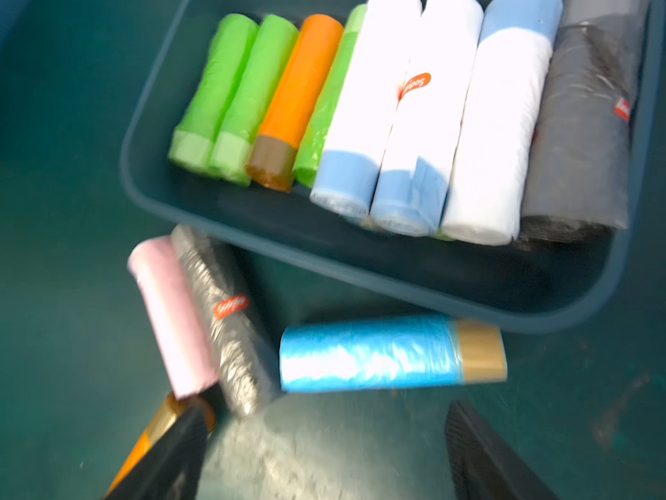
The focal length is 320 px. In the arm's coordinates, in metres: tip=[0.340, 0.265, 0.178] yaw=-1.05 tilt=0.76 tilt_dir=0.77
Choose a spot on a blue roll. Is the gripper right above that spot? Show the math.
Blue roll: at (369, 353)
Spot straight below the gripper: (362, 383)
Error right in the image ~ 0.006 m
Error up in the image ~ 0.018 m
Image right, in the arm's axes = (cos(yaw), sin(yaw)) = (cos(-1.05), sin(-1.05)) = (0.498, -0.867)
Image up, in the arm's axes = (-sin(yaw), cos(yaw)) = (0.867, 0.498)
Move = error right * image right + error up * image up = 0.006 * (0.498, -0.867) + 0.018 * (0.867, 0.498) = (0.019, 0.004) m
Goal = tip + move = (0.340, 0.265) + (0.019, 0.004) = (0.359, 0.269) m
Length of the move = sqrt(0.019**2 + 0.004**2) = 0.019 m
Lined up (within 0.02 m)? 0.019 < 0.02, so yes
